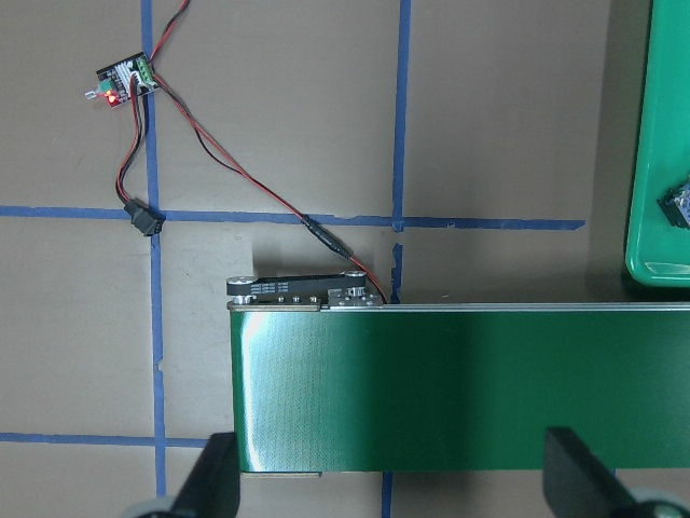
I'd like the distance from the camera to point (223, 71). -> around 47.1 cm
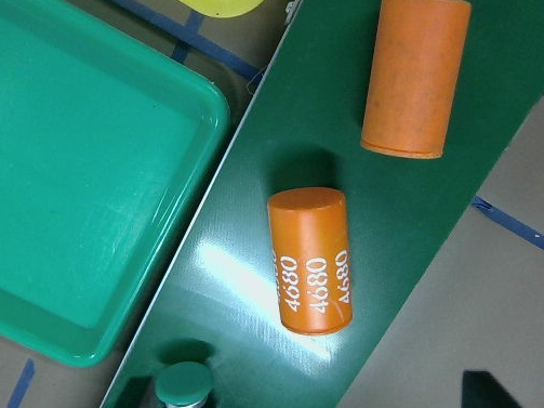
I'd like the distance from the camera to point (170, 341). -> around 34.5 cm
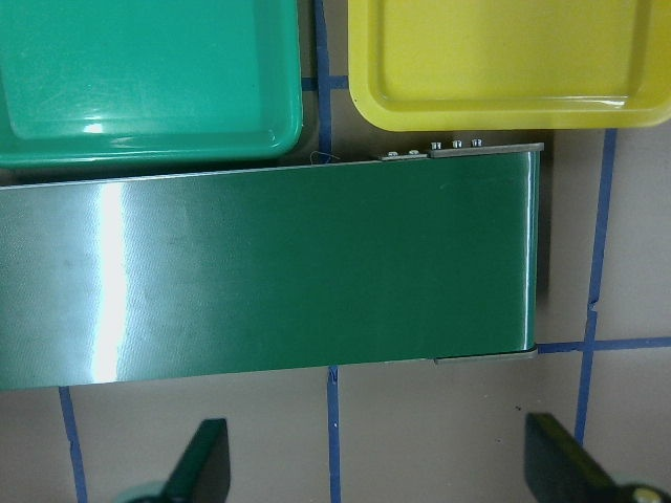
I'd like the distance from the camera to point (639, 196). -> around 41.7 cm
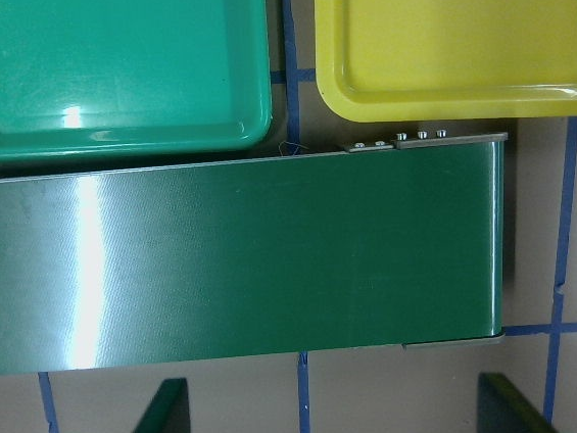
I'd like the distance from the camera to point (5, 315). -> around 35.9 cm
